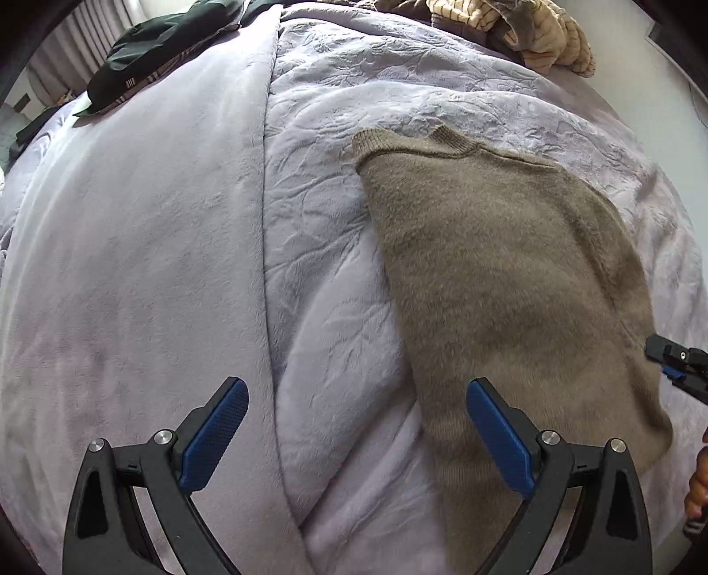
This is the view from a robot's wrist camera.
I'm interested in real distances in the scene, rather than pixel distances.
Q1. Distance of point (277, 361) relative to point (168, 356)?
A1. 7.9 cm.

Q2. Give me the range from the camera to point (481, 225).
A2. 14.4 cm.

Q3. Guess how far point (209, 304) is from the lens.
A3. 15.7 cm.

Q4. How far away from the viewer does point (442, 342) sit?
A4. 13.8 cm.

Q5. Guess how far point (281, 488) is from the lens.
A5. 12.5 cm.

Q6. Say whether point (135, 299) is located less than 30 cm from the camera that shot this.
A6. Yes.

